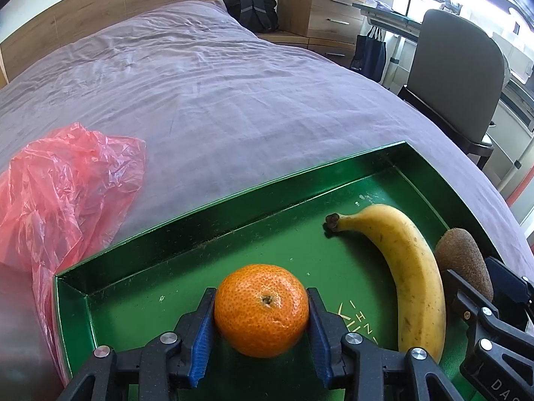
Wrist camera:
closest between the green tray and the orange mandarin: the orange mandarin
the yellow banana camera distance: 4.4 inches
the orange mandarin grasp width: 1.7 inches
